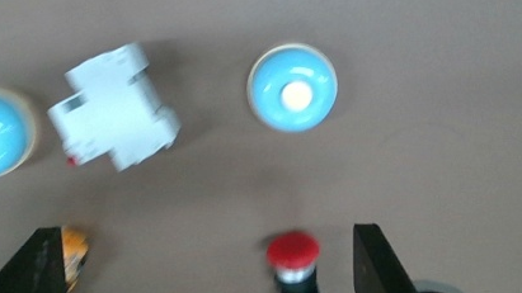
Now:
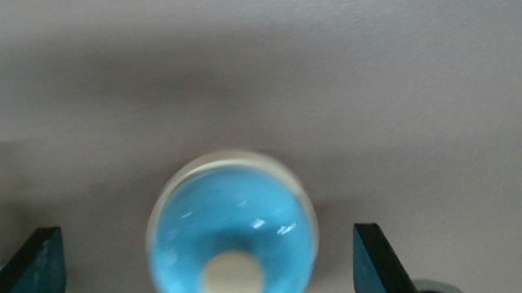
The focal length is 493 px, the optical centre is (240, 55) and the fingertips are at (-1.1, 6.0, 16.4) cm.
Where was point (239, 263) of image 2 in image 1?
[299, 85]
